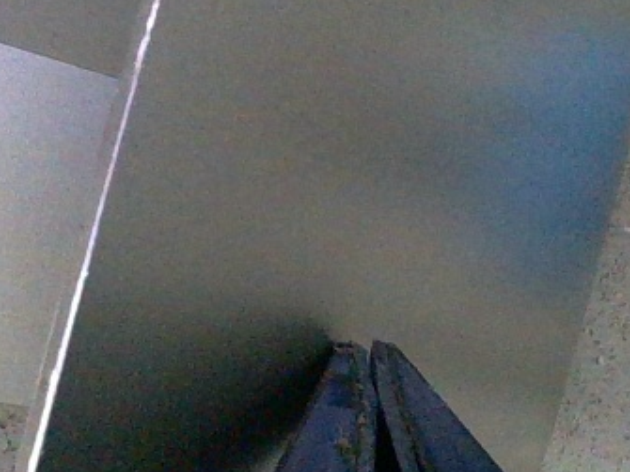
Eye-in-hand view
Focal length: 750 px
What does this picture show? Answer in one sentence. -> It shows a pair of dark, worn gripper fingertips close to a smooth grey panel-like surface, with a bright line along its left edge and a speckled surface at the right.
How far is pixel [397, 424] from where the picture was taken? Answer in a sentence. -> It's roughly 0.083m from the lens.
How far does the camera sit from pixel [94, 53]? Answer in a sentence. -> I'd say 0.177m.
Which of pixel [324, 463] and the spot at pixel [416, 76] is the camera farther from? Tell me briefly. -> The spot at pixel [416, 76], I'd say.
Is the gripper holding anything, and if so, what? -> Nothing that can be seen
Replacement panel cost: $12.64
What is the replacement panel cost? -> $12.64
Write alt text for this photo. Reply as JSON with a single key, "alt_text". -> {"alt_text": "Close view of dark gripper fingertips in front of a smooth, dull grey surface with a bright edge on the left"}
